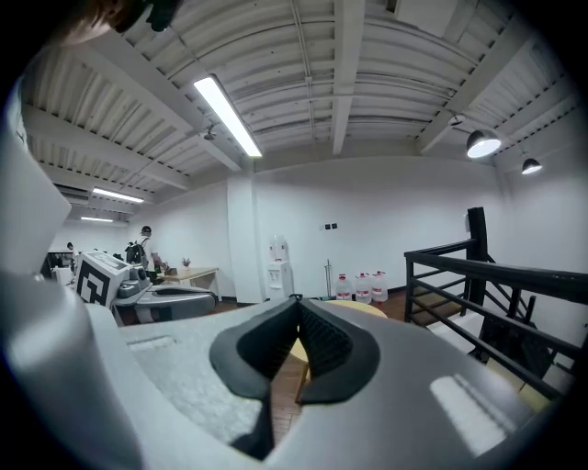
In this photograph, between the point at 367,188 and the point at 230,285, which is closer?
the point at 367,188

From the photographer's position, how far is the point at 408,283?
3.085ft

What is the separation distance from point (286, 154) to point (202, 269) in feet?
9.069

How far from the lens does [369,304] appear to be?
190.3 cm

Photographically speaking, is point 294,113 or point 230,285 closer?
point 294,113

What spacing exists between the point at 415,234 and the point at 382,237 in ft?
2.248

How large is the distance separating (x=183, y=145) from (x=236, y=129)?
143.8 centimetres

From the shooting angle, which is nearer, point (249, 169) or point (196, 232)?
point (249, 169)

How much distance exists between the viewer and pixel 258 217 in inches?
95.40

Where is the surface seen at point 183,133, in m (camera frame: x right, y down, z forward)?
(-1.629, -1.414, 1.381)

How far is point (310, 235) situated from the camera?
2302mm

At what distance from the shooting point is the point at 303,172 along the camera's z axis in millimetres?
2336

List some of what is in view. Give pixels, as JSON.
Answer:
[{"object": "round table", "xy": [296, 350]}]

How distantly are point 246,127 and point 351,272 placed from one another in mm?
2461

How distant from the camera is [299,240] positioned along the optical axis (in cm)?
232.0

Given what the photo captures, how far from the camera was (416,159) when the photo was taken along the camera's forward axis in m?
2.035

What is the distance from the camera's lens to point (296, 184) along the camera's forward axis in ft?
7.723

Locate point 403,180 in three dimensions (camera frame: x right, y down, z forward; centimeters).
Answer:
(196.1, -95.9, 208.9)
